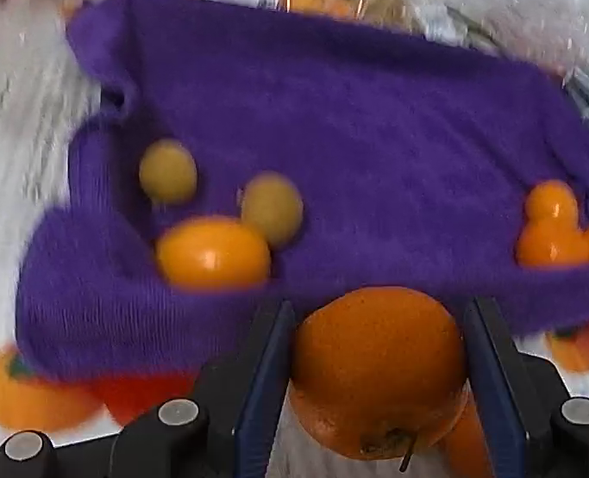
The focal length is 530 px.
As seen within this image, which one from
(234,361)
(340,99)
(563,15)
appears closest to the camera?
(234,361)

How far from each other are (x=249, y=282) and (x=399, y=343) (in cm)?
8.7

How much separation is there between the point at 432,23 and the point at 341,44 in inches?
3.94

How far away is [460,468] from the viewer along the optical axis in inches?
7.23

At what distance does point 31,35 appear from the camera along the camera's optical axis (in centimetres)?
27.4

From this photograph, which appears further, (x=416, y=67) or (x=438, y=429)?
(x=416, y=67)

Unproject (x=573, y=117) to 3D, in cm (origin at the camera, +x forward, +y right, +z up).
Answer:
(34.8, 20.7, 8.8)

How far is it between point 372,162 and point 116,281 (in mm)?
173

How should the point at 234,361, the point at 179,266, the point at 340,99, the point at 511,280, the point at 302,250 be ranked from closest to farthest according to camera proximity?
the point at 234,361
the point at 179,266
the point at 511,280
the point at 302,250
the point at 340,99

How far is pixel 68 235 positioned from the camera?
0.504 ft

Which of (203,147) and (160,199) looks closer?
(160,199)

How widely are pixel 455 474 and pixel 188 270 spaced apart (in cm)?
12.5

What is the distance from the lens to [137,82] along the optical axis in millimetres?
255

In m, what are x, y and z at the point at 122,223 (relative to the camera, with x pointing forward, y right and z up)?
(0.167, -0.056, 0.004)

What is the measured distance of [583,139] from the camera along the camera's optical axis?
33.6cm

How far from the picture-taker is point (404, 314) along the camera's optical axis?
0.369ft

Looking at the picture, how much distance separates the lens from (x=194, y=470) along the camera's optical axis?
7.5 centimetres

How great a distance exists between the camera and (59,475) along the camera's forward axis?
0.07m

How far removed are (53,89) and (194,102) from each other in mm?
79

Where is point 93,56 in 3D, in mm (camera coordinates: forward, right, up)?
(223, -96, 81)

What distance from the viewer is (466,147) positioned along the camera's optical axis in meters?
0.33

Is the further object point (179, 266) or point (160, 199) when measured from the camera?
point (160, 199)

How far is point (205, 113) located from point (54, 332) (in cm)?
15.4
